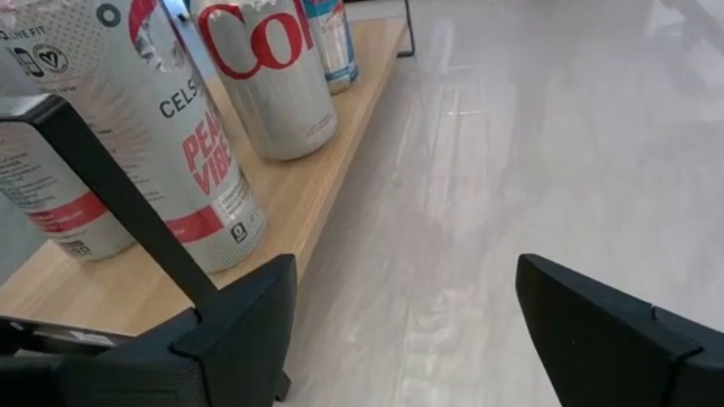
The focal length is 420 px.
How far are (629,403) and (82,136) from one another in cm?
13.8

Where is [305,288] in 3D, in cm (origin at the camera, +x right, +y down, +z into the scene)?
(-3.8, 5.7, 28.5)

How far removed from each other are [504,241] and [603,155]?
115 mm

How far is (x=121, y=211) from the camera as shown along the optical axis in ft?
0.44

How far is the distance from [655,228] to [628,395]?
0.790ft

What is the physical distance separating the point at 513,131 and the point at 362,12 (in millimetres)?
374

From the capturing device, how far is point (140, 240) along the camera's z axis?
0.14 meters

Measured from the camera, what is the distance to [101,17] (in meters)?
0.15

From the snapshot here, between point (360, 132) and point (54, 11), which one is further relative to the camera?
point (360, 132)

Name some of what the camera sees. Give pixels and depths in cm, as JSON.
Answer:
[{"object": "red-and-white can", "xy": [142, 105], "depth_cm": 17.3}, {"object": "Coke can", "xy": [266, 58], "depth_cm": 25.1}]

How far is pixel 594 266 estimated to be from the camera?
0.824 feet

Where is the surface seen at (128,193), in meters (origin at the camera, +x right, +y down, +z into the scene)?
(-0.073, -0.003, 0.132)

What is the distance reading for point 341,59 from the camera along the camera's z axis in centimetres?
35.2

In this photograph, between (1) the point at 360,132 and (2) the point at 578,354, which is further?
(1) the point at 360,132

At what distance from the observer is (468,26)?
20.55 inches

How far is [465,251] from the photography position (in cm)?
28.0

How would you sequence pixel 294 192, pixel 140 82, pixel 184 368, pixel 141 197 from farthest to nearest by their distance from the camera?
pixel 294 192
pixel 140 82
pixel 141 197
pixel 184 368

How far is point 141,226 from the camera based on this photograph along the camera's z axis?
141 mm
